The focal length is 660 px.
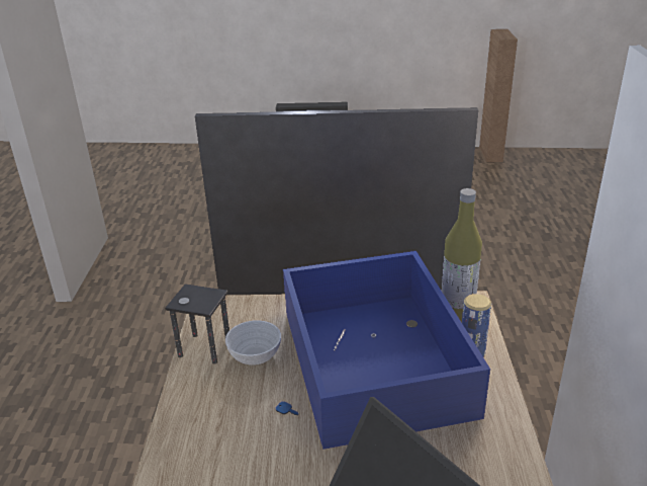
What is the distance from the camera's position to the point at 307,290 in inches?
57.45

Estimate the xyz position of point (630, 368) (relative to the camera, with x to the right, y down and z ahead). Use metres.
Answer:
(0.597, 0.243, 1.287)

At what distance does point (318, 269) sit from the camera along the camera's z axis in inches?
56.64

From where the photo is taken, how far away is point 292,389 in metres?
1.288

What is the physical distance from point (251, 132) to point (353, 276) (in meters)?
0.493

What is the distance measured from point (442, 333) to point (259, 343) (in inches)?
14.99

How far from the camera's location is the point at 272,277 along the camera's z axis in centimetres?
192.7

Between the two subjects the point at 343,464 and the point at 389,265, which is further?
the point at 389,265

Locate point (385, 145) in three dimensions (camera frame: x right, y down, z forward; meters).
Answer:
(0.160, -0.251, 1.710)

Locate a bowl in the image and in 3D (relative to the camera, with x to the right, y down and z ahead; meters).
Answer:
[253, 341], at (-0.148, 0.208, 1.400)

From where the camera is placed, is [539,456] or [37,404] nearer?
[539,456]

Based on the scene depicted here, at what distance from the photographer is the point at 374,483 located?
956 mm

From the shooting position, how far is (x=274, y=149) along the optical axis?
5.644 ft

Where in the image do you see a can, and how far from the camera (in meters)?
[477,319], 1.282 meters

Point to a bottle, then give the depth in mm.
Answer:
(462, 255), 1358 mm

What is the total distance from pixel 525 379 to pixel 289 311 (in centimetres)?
145.2

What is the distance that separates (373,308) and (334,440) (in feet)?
1.341

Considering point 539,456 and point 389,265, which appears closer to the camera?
point 539,456

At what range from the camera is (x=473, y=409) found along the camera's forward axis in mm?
1187

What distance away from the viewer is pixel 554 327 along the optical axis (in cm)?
279.6
